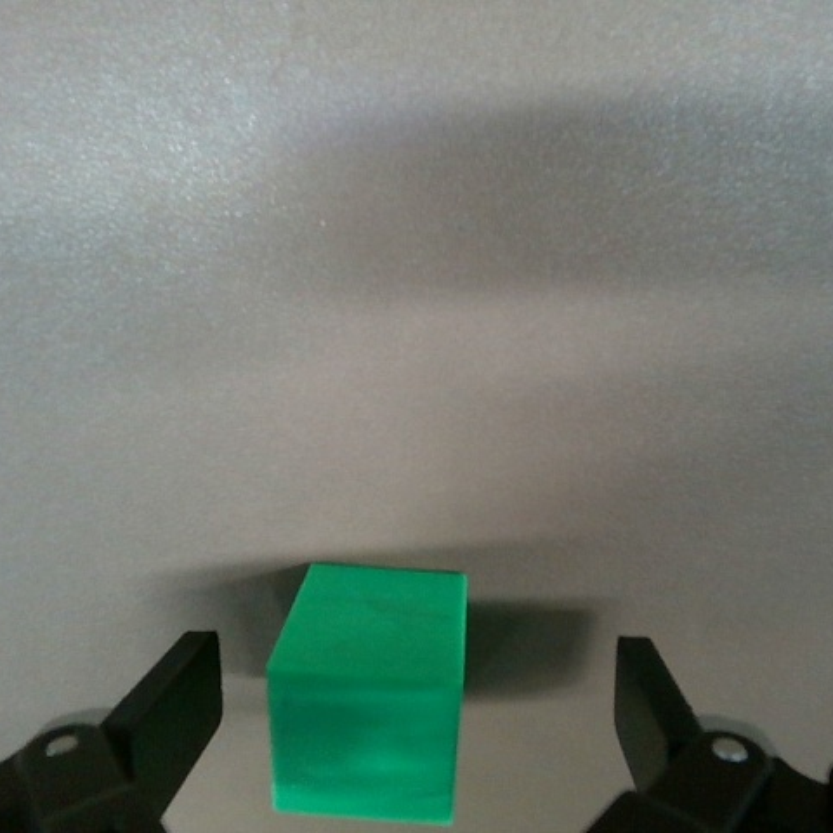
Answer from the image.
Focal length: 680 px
[INFO] the green cube at 370,688 from gripper fingertips (cm): 5.2
